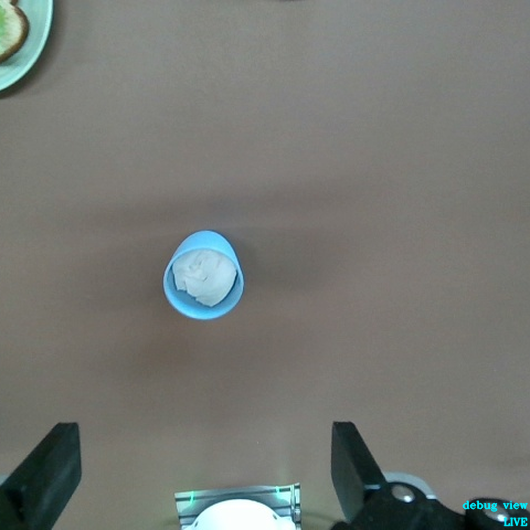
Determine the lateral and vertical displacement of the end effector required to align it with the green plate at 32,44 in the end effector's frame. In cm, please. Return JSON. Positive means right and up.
{"right_cm": -19.2, "up_cm": 26.4}
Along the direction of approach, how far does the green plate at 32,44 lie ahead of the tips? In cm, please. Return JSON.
{"estimate_cm": 28.4}
